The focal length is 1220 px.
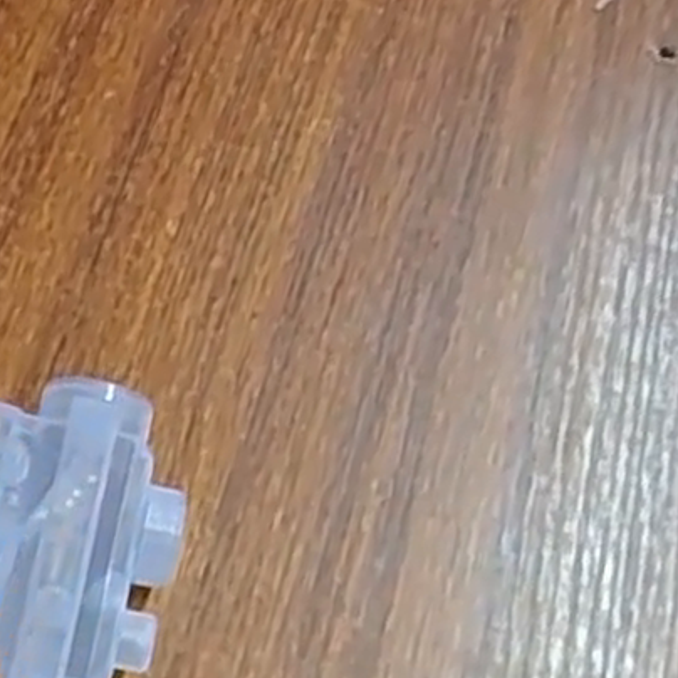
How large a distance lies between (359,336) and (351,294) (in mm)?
11

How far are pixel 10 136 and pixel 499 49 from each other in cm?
13.3

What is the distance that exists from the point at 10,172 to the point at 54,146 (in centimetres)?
1.3

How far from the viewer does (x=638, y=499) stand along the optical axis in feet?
0.95

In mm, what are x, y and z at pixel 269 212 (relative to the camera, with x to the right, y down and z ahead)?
(-18, -32, 304)

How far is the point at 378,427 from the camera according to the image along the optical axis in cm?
28.9

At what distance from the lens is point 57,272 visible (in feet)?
0.95

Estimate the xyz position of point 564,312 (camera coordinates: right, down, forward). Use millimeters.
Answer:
(54, -7, 304)

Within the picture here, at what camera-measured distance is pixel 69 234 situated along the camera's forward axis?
0.961ft

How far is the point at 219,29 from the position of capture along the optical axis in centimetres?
32.2

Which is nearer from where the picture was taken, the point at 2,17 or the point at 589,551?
the point at 589,551

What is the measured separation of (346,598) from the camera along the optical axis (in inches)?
10.68

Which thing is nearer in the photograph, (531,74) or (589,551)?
(589,551)

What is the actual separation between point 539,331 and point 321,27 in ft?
0.33

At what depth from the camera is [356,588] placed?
0.27m

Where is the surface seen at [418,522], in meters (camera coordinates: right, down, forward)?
(0.017, 0.041, 0.280)

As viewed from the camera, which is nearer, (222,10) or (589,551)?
(589,551)

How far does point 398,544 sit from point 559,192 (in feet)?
0.33

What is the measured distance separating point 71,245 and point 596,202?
5.21 inches

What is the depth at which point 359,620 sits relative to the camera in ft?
0.89

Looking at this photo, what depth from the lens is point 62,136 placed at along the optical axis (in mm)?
303
